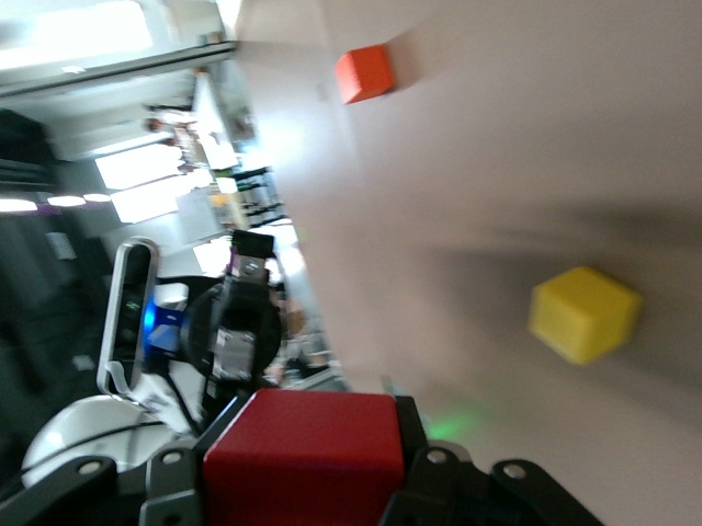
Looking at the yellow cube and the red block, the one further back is the yellow cube.
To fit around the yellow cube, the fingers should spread 8.0 cm.
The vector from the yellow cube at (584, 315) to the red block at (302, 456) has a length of 26.1 cm.
